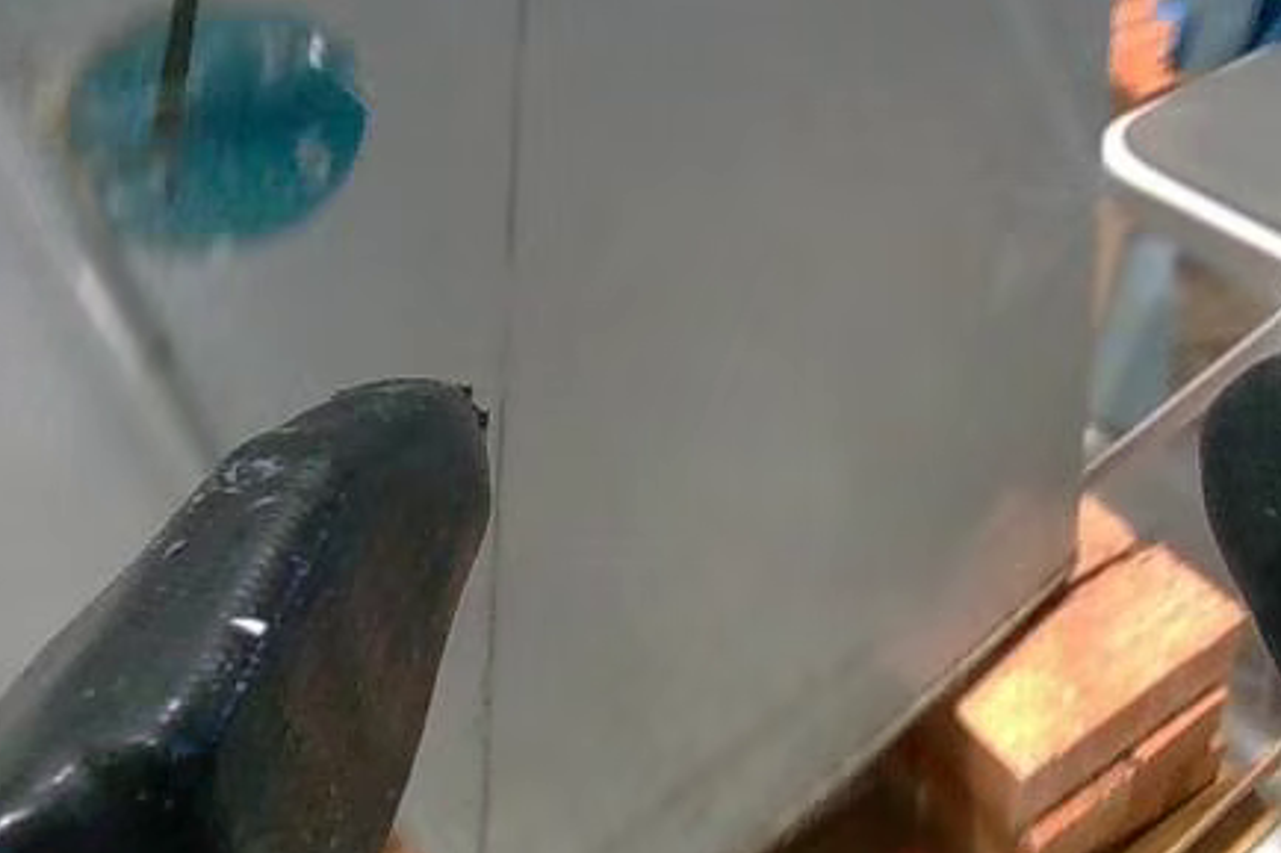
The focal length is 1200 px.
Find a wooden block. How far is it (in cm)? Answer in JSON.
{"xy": [1128, 647], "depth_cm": 78.3}
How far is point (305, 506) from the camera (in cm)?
7.2
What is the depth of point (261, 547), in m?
0.07
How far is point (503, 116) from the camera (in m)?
0.35
